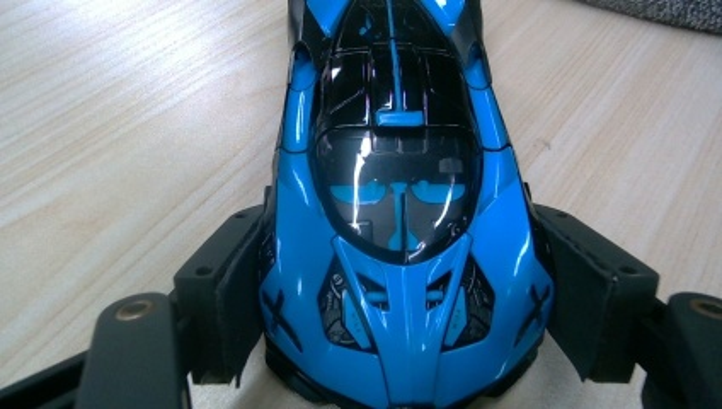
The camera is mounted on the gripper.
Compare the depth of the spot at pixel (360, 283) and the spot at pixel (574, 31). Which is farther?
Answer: the spot at pixel (574, 31)
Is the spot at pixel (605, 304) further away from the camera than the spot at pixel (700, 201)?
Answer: no
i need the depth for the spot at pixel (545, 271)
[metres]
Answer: approx. 0.077 m
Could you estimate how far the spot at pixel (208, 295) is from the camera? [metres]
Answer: approx. 0.064 m
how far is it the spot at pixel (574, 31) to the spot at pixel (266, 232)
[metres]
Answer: approx. 0.162 m
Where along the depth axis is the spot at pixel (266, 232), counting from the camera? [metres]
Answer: approx. 0.080 m
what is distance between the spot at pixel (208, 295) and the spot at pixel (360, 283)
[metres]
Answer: approx. 0.027 m
